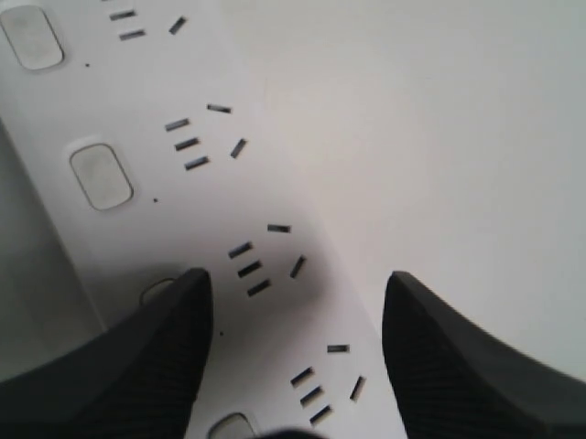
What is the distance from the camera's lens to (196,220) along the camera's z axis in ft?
0.425

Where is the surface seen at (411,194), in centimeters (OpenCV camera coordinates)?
(5.1, -0.2, 19.2)

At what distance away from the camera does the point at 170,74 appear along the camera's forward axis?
0.439 feet

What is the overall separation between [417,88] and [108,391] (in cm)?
17.8

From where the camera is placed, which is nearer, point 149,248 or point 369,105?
point 149,248

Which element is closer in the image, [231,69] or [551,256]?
[231,69]

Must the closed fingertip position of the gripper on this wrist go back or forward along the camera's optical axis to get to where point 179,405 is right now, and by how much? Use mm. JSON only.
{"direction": "back", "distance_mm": 26}

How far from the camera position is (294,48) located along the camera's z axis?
17.9cm

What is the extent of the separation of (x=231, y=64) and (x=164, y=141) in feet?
0.111

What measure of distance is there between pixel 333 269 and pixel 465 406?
0.248 ft

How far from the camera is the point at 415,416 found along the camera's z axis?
9.6cm

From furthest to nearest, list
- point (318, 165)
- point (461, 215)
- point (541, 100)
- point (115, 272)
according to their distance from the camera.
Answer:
point (541, 100) → point (461, 215) → point (318, 165) → point (115, 272)

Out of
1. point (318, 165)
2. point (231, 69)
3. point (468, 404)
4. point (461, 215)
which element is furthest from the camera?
point (461, 215)

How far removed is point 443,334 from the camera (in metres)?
0.084

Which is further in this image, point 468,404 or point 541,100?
point 541,100

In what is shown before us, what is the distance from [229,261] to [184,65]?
0.060 meters

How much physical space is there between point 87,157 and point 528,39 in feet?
0.725

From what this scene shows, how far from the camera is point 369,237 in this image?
0.181 m

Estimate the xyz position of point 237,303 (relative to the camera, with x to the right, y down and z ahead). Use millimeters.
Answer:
(-16, 30, 130)

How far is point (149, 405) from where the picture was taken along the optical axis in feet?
0.245

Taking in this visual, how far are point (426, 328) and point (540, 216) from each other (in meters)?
0.162

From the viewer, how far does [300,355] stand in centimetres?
13.4

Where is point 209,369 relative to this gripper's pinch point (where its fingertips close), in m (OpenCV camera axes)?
(-0.024, 0.013, 0.004)

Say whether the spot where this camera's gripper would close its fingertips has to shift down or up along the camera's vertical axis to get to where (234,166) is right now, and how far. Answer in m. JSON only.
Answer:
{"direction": "up", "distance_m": 0.043}

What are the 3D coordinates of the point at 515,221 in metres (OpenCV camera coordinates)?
(0.105, 0.011, 0.213)

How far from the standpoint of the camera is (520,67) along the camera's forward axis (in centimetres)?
22.9

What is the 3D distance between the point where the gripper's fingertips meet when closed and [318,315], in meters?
0.019
